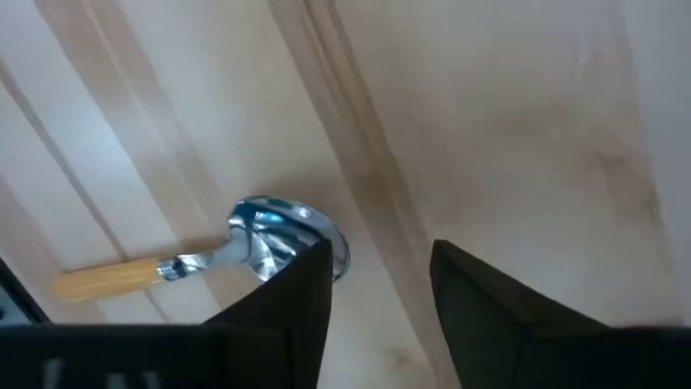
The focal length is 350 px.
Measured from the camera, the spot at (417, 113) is 120 mm away.
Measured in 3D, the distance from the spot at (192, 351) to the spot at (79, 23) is 170 mm.
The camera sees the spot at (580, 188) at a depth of 114 mm.
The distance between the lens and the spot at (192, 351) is 35 mm.
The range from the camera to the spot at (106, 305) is 219 mm.
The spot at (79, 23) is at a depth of 144 mm.
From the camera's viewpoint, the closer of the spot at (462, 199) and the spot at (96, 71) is the spot at (462, 199).
